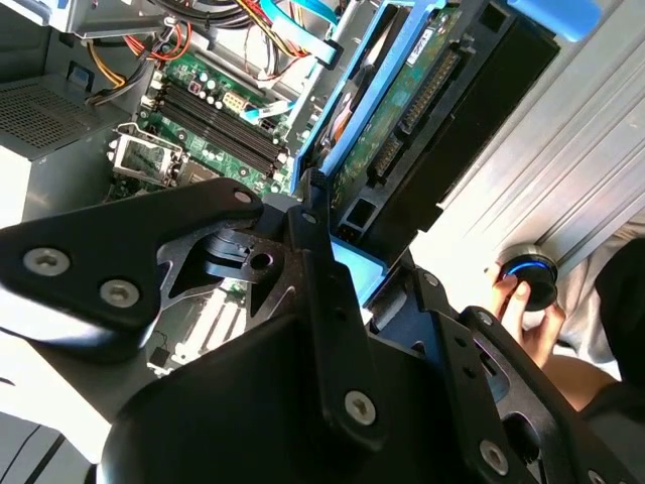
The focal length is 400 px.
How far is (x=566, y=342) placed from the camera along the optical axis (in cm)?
77.6

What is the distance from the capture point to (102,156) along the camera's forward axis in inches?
16.12

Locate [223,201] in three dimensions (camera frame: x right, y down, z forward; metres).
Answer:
(-0.026, -0.010, 0.105)

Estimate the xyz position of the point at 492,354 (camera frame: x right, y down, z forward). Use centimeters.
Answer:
(4.7, 3.2, 10.9)

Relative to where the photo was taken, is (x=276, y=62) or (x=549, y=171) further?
(x=549, y=171)

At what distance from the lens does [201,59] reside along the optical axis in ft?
1.284

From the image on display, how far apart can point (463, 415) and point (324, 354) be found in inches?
1.14

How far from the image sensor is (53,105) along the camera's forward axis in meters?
0.368

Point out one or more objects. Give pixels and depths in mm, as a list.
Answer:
- disk (403, 111): 115 mm

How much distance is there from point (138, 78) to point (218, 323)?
280mm

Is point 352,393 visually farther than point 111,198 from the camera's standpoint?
No

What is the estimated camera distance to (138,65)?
0.397m

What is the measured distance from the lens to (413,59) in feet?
0.397

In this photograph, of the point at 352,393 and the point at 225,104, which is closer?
the point at 352,393

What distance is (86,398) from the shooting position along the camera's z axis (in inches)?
2.42

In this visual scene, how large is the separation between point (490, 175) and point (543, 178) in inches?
2.21

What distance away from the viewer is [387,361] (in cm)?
8.7

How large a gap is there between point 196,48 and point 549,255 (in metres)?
0.449
